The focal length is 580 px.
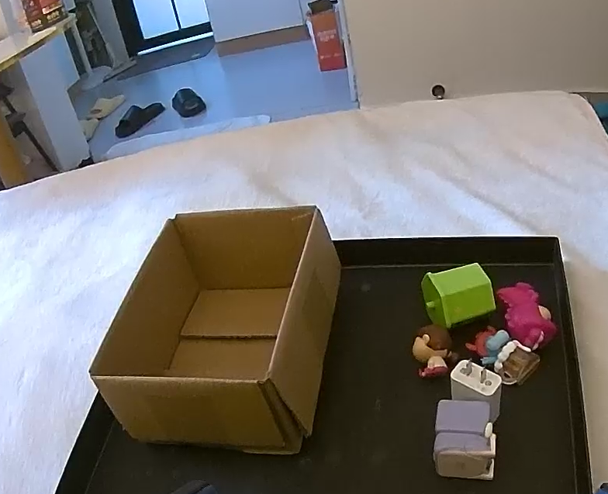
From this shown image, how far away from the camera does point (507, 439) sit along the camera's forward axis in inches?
15.56

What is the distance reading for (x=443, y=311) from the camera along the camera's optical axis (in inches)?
18.36

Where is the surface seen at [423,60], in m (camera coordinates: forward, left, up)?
(1.788, -0.367, 0.620)

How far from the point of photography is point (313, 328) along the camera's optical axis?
45.6cm

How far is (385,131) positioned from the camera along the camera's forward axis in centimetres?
84.5

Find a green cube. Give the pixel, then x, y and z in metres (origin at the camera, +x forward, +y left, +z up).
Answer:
[459,295], at (0.466, -0.129, -0.039)

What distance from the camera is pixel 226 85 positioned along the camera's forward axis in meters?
2.622

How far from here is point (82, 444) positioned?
0.455 meters

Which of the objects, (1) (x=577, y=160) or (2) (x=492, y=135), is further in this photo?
(2) (x=492, y=135)

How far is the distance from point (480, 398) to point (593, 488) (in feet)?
0.349

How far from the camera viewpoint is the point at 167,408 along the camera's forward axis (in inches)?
16.03

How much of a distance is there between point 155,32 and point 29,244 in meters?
3.039

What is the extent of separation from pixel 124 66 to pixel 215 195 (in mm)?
3008

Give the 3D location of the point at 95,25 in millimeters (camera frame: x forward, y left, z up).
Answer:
(3308, 1346, 1424)

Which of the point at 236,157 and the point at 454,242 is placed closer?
the point at 454,242

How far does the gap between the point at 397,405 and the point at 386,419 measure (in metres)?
0.015

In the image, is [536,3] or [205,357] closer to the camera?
[205,357]

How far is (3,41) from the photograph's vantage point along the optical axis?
1.328 m
